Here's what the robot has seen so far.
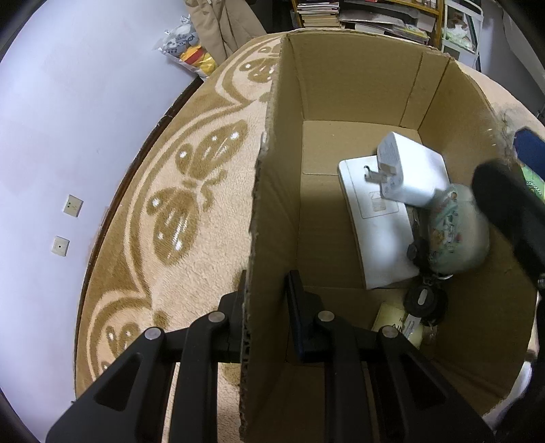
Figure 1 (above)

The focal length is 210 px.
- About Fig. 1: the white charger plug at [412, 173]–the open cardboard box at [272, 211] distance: 11 centimetres
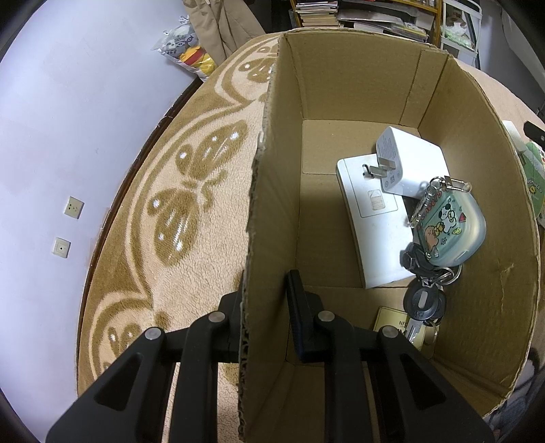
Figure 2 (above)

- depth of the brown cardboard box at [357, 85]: 15 centimetres
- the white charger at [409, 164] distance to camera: 12 centimetres
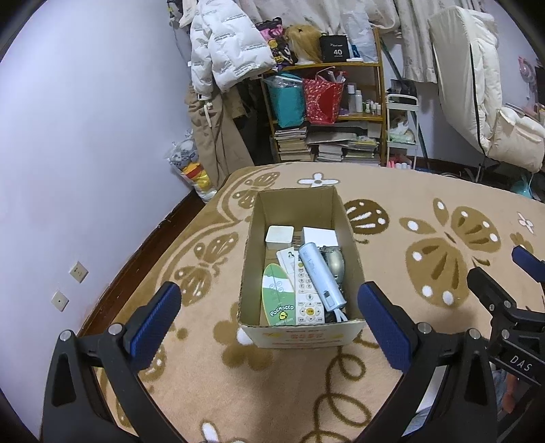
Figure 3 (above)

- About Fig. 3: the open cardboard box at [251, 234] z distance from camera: 31 centimetres
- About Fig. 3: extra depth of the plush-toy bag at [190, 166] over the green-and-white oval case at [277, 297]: 88 centimetres
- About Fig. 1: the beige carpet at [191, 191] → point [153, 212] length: 7 centimetres
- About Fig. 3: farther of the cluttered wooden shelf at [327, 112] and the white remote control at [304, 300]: the cluttered wooden shelf
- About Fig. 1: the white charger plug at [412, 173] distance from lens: 12 centimetres
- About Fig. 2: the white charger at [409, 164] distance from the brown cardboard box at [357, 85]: 9 centimetres
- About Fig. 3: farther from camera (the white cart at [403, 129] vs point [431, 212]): the white cart at [403, 129]
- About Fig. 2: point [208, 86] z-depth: 32 centimetres
